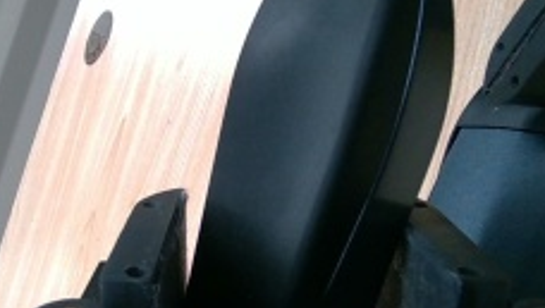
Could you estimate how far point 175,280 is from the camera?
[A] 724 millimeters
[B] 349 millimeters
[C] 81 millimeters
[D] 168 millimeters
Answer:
[C] 81 millimeters
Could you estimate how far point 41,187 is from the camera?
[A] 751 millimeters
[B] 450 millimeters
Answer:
[B] 450 millimeters
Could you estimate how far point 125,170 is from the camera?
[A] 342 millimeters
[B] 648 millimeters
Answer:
[A] 342 millimeters
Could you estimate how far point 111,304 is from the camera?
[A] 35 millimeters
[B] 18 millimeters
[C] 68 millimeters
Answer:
[C] 68 millimeters
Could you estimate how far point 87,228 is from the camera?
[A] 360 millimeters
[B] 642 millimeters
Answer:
[A] 360 millimeters
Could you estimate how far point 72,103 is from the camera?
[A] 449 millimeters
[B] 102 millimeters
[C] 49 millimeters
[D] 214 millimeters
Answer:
[A] 449 millimeters
